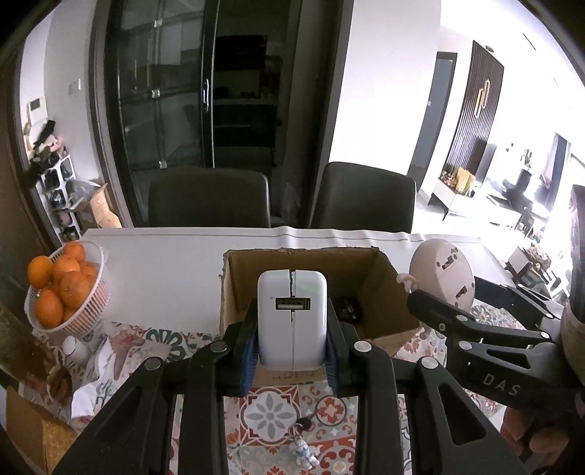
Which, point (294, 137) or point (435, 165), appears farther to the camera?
point (435, 165)

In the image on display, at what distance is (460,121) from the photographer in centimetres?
171.3

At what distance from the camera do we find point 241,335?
0.278ft

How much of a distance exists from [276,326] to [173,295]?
0.39m

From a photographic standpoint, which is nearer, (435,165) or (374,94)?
(374,94)

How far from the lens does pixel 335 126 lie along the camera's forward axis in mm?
1161

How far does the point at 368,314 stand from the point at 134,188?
5.744 feet

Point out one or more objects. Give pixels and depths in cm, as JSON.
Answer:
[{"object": "tabletop", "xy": [164, 262], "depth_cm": 46.2}, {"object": "cardboard box", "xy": [380, 292], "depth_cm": 33.3}]

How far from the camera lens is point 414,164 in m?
3.06

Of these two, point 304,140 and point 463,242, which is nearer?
point 463,242

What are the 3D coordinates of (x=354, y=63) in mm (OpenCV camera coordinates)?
(352, -1019, 886)

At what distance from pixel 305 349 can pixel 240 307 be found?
1.023 feet

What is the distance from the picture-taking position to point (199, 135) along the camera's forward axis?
120.9cm

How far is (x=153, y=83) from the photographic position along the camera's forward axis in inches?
35.55

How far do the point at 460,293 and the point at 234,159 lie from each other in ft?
8.05

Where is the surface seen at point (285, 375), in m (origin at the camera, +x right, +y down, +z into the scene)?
(-0.006, 0.166, 0.259)

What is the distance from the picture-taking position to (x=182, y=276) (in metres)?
0.44

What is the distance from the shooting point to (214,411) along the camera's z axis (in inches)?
1.88
